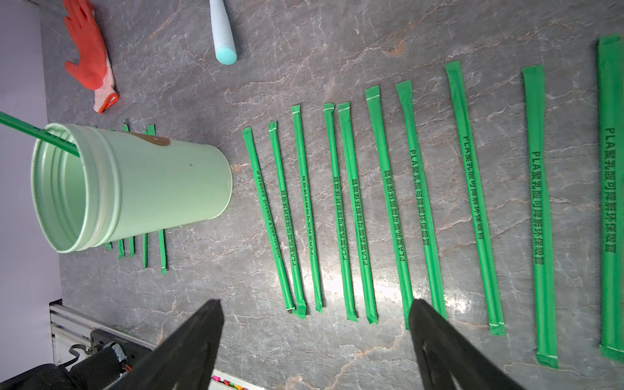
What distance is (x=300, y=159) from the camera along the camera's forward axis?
10.49 inches

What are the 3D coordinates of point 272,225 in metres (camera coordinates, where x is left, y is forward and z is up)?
(0.054, 0.288, -0.044)

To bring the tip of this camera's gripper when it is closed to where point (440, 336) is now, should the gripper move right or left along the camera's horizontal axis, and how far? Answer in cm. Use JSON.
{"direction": "right", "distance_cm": 4.0}

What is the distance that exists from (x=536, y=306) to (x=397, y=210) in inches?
5.34

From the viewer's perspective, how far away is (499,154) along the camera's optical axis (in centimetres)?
19.6

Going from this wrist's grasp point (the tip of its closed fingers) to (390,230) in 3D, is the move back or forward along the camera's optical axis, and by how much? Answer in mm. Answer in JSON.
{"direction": "forward", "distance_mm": 140}

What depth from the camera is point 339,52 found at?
0.807 feet

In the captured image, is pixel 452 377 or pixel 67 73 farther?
pixel 67 73

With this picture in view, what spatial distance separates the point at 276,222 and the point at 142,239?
0.949 ft

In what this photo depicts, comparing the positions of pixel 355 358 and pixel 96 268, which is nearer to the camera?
pixel 355 358

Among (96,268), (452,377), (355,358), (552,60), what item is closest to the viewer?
(452,377)

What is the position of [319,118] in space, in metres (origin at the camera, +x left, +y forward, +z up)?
(-0.008, 0.259, 0.079)

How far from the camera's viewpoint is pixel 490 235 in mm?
202

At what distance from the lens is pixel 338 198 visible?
0.817 ft

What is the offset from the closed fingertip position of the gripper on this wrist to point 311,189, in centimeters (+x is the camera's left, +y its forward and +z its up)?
(0.3, 17.3, 5.1)

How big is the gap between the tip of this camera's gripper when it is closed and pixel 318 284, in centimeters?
18.0

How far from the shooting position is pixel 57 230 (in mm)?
204

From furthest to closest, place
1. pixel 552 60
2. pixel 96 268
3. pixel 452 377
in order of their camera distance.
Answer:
pixel 96 268, pixel 552 60, pixel 452 377

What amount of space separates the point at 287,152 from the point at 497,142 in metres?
0.215

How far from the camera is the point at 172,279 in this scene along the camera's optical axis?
0.374 meters

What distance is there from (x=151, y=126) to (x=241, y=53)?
0.680ft

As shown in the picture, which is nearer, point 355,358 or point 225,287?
point 355,358

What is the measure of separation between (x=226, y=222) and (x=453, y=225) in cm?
28.7

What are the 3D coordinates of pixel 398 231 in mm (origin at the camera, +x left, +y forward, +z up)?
(-88, 227, -40)

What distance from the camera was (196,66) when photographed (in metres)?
0.330

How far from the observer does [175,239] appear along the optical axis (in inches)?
14.43

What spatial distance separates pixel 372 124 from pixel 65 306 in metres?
0.805
